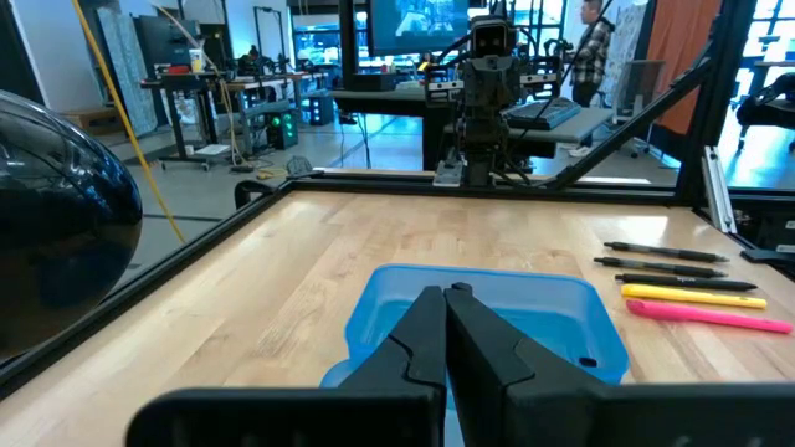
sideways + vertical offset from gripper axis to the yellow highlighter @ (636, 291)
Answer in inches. right 9.7 inches / down 6.2 inches
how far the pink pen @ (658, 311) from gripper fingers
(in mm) 389 millimetres
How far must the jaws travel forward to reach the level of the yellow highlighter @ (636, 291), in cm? 29.0 centimetres
